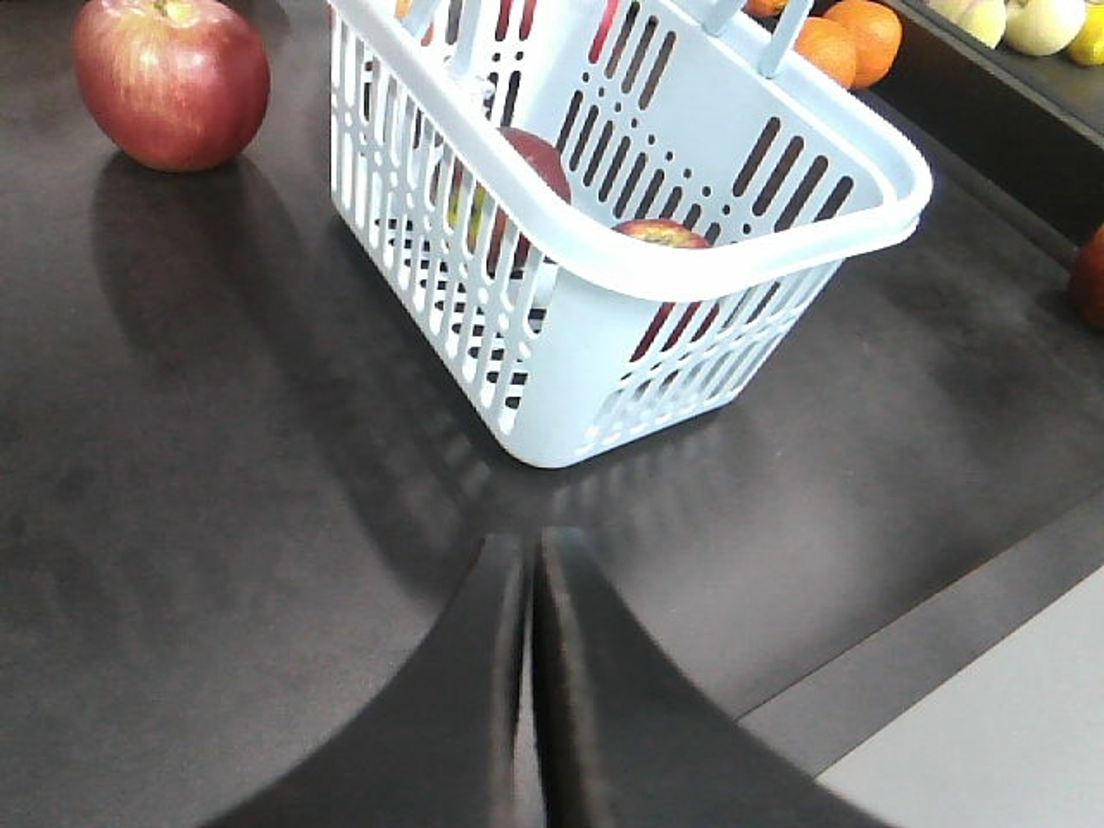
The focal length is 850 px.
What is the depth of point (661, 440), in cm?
42.8
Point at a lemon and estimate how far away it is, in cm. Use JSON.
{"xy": [1087, 50], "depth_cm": 94.8}
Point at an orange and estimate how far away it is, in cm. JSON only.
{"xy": [880, 38], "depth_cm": 73.0}
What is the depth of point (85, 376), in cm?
37.0
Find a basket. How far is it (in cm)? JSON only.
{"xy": [589, 337], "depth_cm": 31.6}
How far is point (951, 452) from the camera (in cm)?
47.8
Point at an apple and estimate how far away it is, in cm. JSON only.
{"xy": [169, 69], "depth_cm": 42.2}
